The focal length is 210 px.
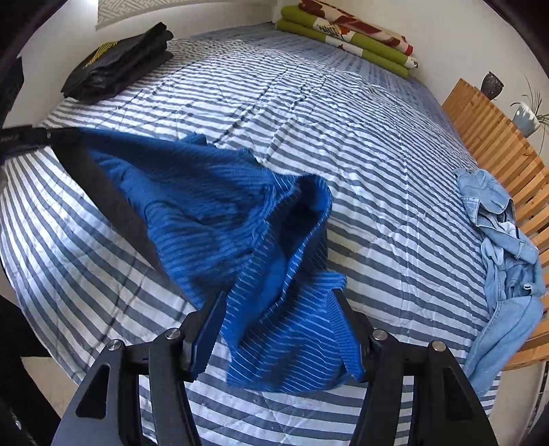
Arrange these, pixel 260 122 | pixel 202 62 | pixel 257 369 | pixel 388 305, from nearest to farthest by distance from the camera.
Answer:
pixel 257 369 < pixel 388 305 < pixel 260 122 < pixel 202 62

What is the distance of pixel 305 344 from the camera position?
0.141 meters

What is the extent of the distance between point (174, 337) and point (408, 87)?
115.8cm

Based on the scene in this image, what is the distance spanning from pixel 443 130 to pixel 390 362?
76.2 cm

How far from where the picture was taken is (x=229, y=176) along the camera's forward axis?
192mm

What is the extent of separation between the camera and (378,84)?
523mm

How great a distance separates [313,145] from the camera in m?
0.268

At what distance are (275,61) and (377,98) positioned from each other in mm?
284

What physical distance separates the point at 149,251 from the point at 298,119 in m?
0.277

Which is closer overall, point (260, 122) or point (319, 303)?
point (319, 303)

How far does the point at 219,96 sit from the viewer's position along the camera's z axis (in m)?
0.294

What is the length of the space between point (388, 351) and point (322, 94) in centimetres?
44.0

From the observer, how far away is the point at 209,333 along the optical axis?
3.14 inches

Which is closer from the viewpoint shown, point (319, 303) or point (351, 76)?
point (319, 303)

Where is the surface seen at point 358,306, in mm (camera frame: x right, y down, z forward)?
(78, 63, 181)

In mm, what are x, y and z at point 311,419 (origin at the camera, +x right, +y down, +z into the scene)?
(31, 153, 130)

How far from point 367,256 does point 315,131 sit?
0.651 feet

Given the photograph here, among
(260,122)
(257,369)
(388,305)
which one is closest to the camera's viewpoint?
(257,369)

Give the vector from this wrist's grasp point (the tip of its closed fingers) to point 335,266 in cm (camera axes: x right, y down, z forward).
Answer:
(5.6, -1.0, 6.6)

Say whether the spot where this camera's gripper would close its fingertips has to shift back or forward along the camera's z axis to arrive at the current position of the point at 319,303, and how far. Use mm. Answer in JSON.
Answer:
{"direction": "forward", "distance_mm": 27}

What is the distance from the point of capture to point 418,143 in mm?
350

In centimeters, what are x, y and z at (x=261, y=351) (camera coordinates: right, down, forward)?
(-1.0, 8.0, 13.6)

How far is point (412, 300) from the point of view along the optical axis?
0.192m

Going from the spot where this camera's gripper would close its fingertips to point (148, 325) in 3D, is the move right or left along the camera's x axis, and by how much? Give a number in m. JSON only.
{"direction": "left", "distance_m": 0.105}

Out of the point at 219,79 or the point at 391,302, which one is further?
the point at 219,79

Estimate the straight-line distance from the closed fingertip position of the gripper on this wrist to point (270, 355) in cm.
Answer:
4.7

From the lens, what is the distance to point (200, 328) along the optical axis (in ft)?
0.246
